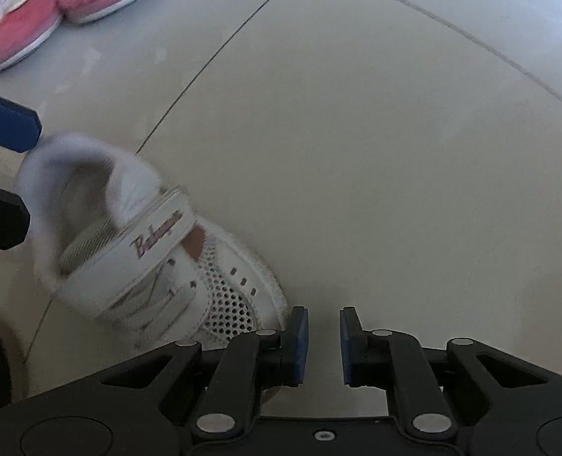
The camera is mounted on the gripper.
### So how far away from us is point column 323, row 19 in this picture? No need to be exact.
22 cm

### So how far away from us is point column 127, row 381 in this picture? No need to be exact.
7 cm

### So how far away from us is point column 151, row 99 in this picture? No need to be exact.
21 cm

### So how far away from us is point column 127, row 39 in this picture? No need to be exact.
22 cm

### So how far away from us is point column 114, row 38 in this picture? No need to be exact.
23 cm

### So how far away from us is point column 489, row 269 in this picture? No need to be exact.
17 cm

